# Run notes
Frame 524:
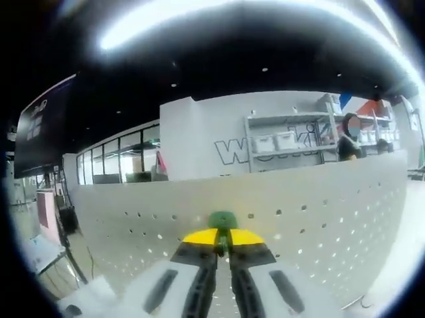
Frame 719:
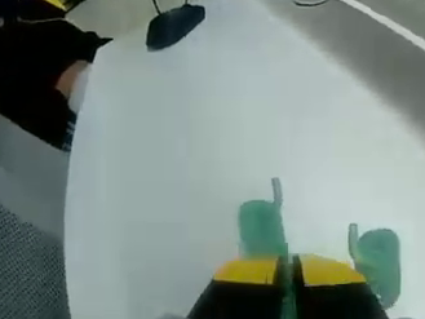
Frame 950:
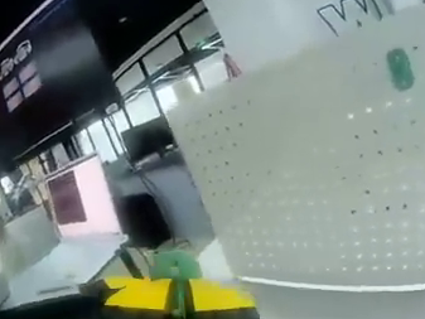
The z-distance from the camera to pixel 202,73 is 4.01 m.
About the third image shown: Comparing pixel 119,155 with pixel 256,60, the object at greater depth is pixel 119,155.
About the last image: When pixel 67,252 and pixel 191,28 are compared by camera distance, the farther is pixel 191,28.
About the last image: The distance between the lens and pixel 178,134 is 0.46 m.
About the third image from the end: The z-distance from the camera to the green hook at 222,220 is 0.12 m.
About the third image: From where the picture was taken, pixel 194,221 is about 2.72 m away.
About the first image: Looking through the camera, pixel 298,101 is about 2.40 m away.
